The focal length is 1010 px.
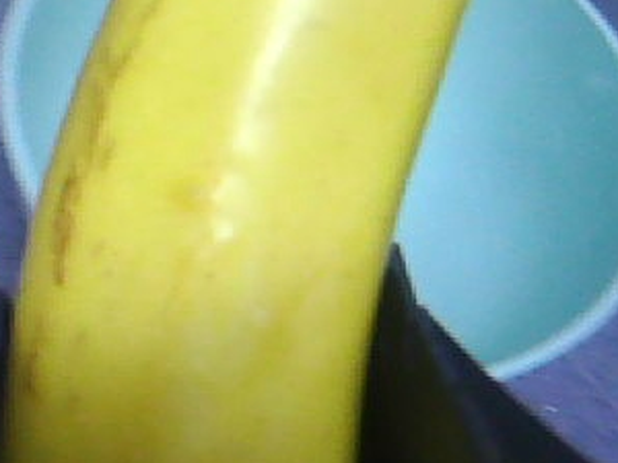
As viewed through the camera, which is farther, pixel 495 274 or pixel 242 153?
pixel 495 274

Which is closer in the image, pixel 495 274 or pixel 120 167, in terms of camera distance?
pixel 120 167

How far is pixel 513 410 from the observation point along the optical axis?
0.10 m

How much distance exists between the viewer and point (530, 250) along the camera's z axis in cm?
33.7

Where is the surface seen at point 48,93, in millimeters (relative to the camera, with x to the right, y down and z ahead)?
(-80, -42, 301)

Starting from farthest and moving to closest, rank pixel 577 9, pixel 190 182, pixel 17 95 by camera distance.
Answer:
pixel 577 9 → pixel 17 95 → pixel 190 182

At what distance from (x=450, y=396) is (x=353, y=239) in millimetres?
18

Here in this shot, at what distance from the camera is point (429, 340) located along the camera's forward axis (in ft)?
0.35

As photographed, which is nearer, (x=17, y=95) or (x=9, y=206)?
(x=17, y=95)

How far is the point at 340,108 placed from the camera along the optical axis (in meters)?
0.10

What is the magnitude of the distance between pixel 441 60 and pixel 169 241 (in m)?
0.04

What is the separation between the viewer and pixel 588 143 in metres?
0.34

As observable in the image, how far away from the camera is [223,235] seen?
96 mm

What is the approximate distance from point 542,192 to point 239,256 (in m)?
0.26

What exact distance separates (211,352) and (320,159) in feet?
0.07

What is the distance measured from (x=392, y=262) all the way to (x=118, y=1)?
0.145 ft

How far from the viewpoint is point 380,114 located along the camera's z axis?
10.5 centimetres

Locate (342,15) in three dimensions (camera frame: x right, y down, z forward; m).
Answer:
(0.003, -0.022, 0.101)

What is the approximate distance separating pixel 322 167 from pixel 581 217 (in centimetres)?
23.8

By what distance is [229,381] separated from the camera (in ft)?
0.32

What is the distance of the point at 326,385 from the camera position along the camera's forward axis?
0.341 ft

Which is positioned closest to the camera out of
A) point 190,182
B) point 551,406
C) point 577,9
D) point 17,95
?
point 190,182

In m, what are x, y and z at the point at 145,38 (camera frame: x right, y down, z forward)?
(-0.017, -0.020, 0.101)
